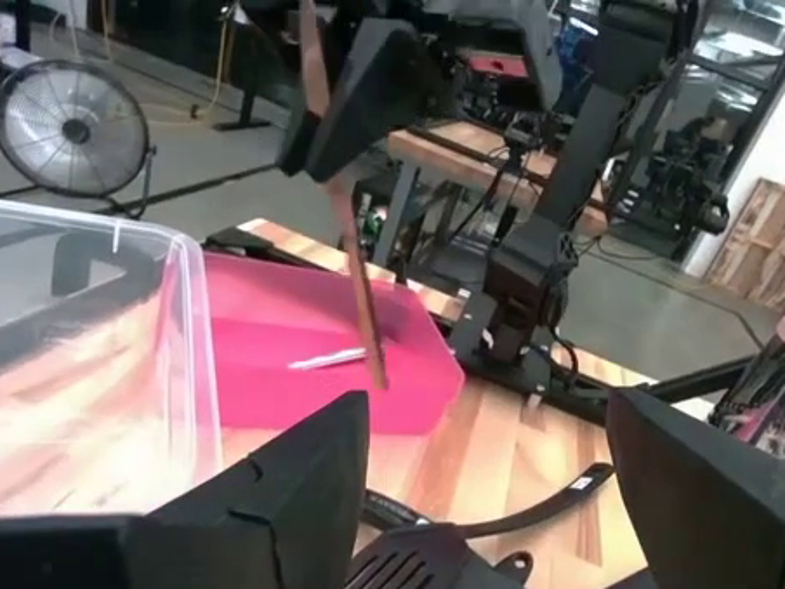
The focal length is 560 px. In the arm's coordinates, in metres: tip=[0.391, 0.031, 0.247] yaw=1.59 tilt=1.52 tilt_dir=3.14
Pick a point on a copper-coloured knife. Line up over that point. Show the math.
Copper-coloured knife: pixel (315, 79)
Where the gripper would land: below the image
Gap right in the image ≈ -0.089 m
Gap up in the image ≈ 0.201 m
Image right, in the arm's axes = (cos(yaw), sin(yaw)) = (cos(1.59), sin(1.59)) = (-0.019, 1.000)
Image up, in the arm's axes = (-sin(yaw), cos(yaw)) = (-1.000, -0.019)
Move = gap right × image right + gap up × image up = -0.089 × (-0.019, 1.000) + 0.201 × (-1.000, -0.019) = (-0.199, -0.093) m
Target = tip + move = (0.391, 0.031) + (-0.199, -0.093) = (0.192, -0.062) m
Length of the move = √((-0.199)² + (-0.093)²) = 0.220 m
Already lined up (within 0.02 m)? 0.220 ≥ 0.02, so no
